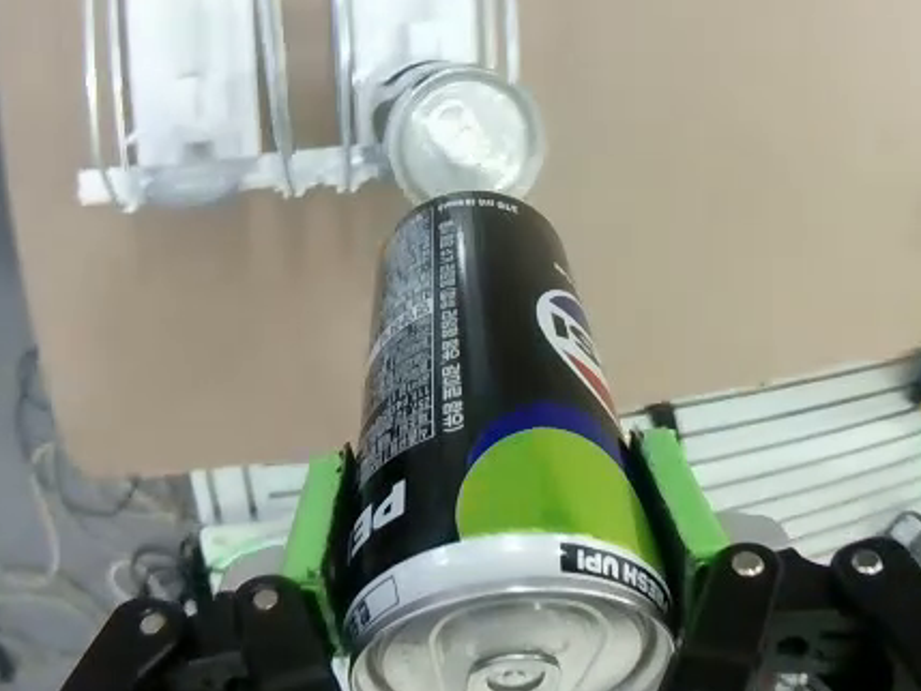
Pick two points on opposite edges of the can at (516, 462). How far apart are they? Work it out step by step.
Actual size ≈ 4.5 cm
Endpoints: (357, 468), (625, 458)
Apparent size = √((625 - 357)² + (468 - 458)²) = 268 px
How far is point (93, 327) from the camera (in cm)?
40.5
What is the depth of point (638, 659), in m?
0.105
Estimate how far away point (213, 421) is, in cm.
43.2
